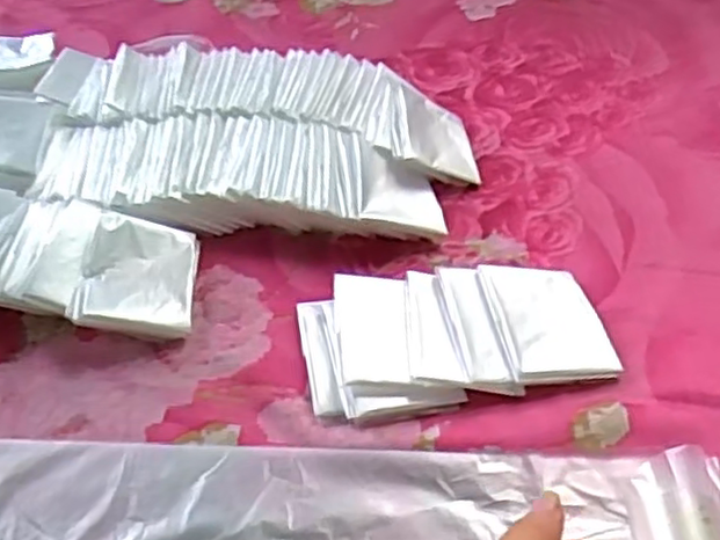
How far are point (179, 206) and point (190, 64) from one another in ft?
0.485

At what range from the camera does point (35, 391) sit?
0.440 m

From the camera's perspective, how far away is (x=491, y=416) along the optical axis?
1.386ft

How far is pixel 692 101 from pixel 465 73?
0.184 metres

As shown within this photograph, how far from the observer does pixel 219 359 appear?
1.485 feet

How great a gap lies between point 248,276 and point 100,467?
15.3 centimetres

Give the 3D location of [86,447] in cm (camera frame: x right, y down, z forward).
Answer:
(-14.6, 9.5, 41.2)

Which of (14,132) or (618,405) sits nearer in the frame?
(618,405)

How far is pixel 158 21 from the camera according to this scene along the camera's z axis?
755 millimetres

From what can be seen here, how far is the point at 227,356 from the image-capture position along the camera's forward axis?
45.4 cm

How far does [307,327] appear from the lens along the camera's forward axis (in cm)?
46.2

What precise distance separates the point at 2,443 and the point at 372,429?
19.8 cm

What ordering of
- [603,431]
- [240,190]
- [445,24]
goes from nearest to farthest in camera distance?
[603,431], [240,190], [445,24]

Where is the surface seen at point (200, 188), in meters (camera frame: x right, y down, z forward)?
(-0.106, -0.054, 0.515)

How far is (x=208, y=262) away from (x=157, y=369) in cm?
8.9

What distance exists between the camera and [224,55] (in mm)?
604

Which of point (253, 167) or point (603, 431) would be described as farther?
point (253, 167)

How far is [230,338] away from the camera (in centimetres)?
46.3

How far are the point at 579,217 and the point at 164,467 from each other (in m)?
0.317

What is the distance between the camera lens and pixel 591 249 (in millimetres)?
513

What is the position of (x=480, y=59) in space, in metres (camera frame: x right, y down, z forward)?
(0.105, -0.183, 0.683)

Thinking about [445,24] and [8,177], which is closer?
[8,177]

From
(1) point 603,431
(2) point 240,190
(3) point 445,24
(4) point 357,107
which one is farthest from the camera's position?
(3) point 445,24
